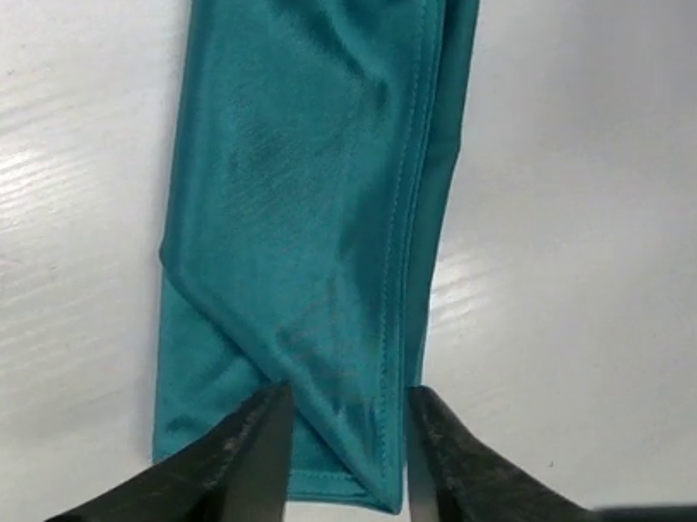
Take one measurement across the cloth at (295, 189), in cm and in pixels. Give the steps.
Real span: about 8.9 cm
Endpoints: (174, 175), (442, 208)
Span in pixels = sqrt((442 - 174)^2 + (208 - 175)^2) = 270 px
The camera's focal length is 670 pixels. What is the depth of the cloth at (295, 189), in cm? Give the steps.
Depth = focal length * real span / span in pixels = 670 * 8.9 / 270 = 22.1 cm
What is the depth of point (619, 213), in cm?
26.1
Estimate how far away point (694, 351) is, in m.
0.288
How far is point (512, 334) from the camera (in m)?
0.258
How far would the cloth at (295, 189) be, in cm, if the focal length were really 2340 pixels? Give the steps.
Depth = focal length * real span / span in pixels = 2340 * 8.9 / 270 = 77.1 cm
